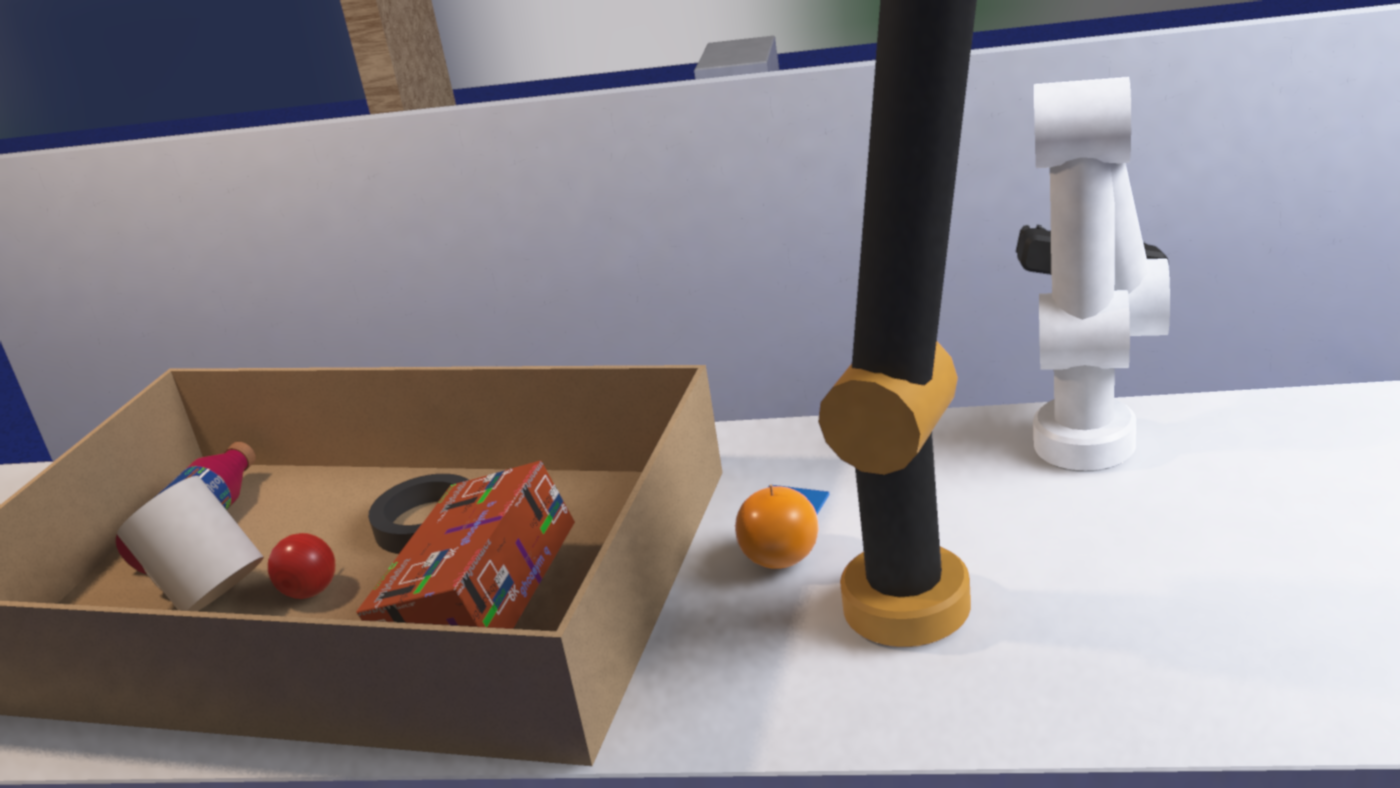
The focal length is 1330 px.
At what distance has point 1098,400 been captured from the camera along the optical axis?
3.928 feet

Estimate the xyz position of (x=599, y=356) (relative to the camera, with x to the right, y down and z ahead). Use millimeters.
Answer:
(-132, -49, 1741)

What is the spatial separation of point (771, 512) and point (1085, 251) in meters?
0.350

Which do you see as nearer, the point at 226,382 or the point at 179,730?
the point at 179,730

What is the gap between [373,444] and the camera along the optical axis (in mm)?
1394

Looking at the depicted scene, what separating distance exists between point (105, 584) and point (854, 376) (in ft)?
2.579

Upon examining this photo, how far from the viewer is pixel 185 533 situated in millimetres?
1157

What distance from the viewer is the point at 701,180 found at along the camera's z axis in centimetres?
160.5

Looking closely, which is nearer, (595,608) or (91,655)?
(595,608)

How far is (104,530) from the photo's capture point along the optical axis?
1.321 meters

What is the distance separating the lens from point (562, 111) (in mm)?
1585

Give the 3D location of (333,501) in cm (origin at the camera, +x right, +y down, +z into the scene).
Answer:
(-37.5, 11.0, 135.7)

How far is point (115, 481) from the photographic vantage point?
1.336 metres

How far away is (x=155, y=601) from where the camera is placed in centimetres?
124.0

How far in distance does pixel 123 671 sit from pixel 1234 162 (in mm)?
1259

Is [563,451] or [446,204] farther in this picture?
[446,204]

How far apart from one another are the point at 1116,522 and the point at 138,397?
971 millimetres
